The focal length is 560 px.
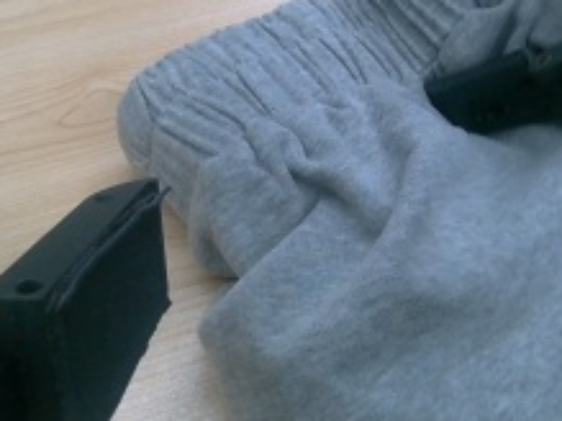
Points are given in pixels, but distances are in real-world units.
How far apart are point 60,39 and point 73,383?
0.18 metres

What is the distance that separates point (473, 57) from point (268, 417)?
0.402 feet

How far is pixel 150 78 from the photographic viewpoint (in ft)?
0.56

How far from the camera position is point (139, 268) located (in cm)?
8.8

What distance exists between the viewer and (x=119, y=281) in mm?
81

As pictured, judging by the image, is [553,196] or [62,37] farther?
[62,37]

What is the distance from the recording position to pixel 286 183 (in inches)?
5.98

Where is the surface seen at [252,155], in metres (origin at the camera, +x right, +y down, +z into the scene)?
(-0.008, -0.016, 0.156)

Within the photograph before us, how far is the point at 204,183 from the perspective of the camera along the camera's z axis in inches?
6.08

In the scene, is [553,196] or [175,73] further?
[175,73]

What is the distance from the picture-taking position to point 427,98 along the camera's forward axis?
0.17m

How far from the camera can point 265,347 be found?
0.11 metres

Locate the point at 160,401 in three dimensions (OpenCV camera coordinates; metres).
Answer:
(-0.032, 0.051, 0.155)

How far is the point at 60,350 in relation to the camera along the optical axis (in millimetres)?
67

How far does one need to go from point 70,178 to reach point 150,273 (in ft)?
0.36

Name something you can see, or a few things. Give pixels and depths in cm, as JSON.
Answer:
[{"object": "cloth", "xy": [314, 127], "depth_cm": 15.9}]

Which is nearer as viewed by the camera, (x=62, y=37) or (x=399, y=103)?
(x=399, y=103)
